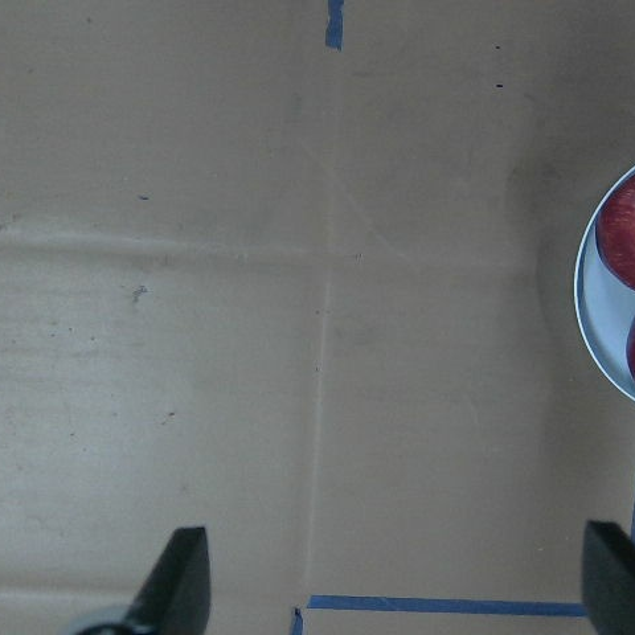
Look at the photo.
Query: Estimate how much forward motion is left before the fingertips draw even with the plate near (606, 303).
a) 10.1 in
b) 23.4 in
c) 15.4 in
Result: a) 10.1 in
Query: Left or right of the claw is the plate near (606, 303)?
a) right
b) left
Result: a) right
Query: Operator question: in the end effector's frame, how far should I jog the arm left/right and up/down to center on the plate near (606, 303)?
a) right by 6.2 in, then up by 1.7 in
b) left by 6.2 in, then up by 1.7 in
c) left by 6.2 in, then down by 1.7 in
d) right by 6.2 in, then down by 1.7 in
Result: a) right by 6.2 in, then up by 1.7 in
